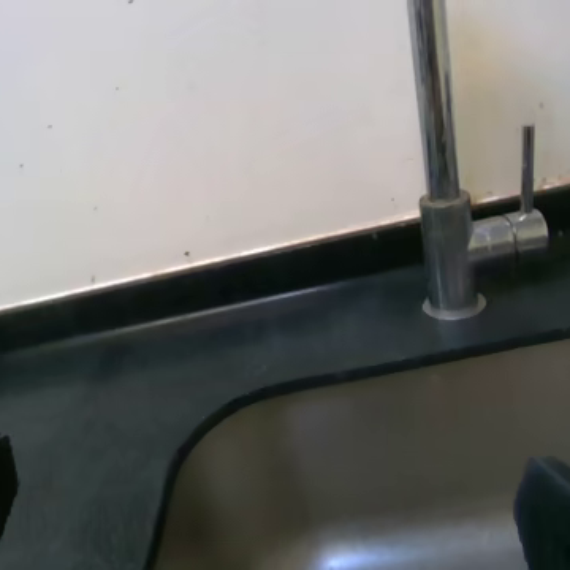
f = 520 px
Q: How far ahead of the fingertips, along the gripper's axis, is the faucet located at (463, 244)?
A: Roughly 12 in.
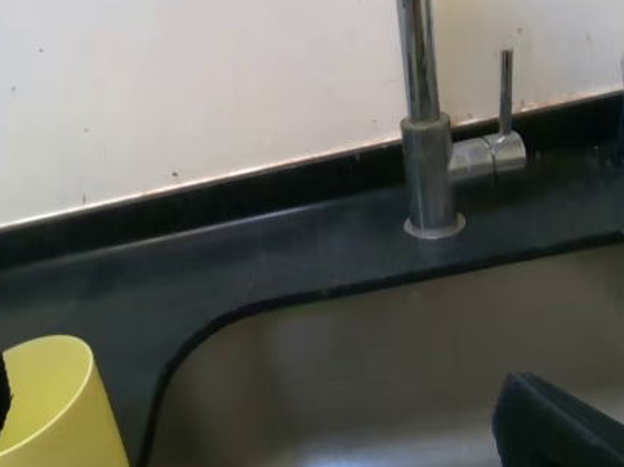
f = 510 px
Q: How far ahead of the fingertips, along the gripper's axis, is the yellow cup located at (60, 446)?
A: Roughly 3 in.
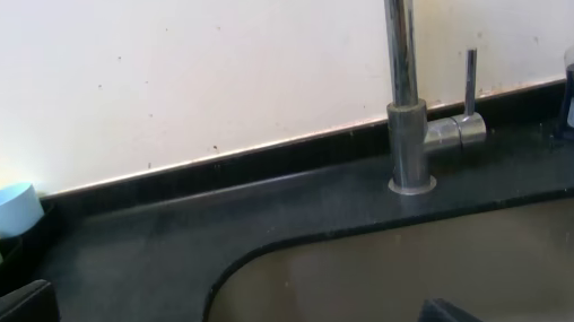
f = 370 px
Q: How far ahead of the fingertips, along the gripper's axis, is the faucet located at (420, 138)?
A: Roughly 12 in.
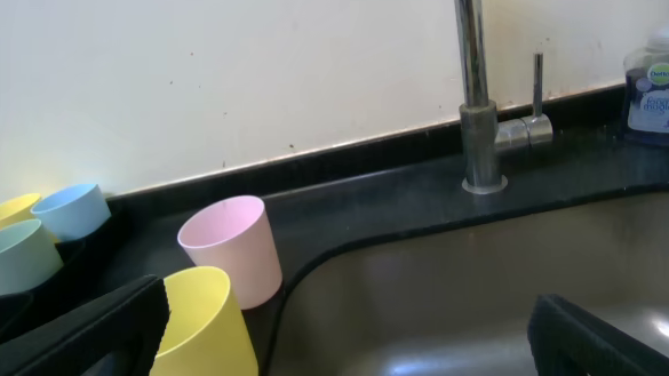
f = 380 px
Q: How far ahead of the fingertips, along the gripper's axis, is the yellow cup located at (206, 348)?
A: Roughly 3 in.
